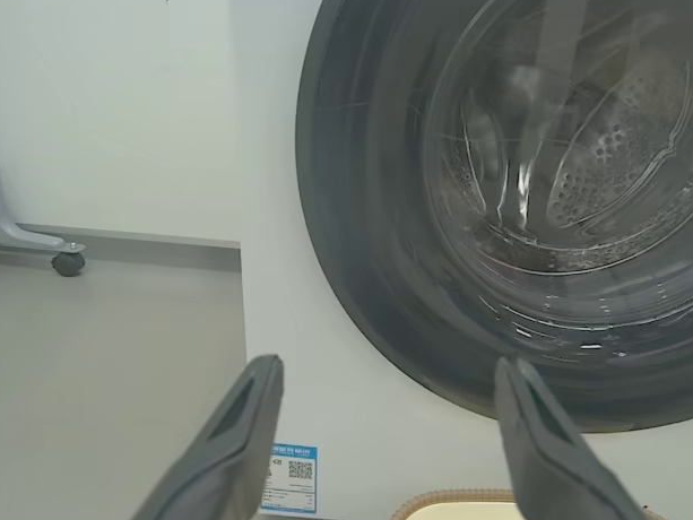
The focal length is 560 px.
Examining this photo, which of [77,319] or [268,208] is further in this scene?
[77,319]

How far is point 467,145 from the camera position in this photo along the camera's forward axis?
433mm

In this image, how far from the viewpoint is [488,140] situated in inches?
17.10

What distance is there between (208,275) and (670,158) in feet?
3.112

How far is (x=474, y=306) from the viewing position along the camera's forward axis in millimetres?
450

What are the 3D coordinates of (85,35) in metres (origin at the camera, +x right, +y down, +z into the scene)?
(-0.466, -0.399, 1.031)

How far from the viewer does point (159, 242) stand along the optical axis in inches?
47.83

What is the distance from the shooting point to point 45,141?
1128 mm

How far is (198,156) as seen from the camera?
111.3cm

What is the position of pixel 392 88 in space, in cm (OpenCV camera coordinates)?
(3.1, -11.8, 38.9)

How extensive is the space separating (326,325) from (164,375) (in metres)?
0.484

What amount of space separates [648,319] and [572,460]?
0.436 metres

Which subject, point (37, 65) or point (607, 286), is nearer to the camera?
point (607, 286)

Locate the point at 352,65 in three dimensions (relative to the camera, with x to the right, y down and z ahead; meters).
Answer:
(0.003, -0.129, 0.375)

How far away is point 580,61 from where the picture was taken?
0.403 metres

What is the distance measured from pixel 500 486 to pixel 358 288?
281 millimetres

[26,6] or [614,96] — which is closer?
[614,96]

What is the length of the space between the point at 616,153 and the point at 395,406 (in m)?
0.295

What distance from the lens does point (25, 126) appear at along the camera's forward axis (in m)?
1.117

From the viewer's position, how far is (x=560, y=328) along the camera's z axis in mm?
458

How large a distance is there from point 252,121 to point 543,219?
0.251 m
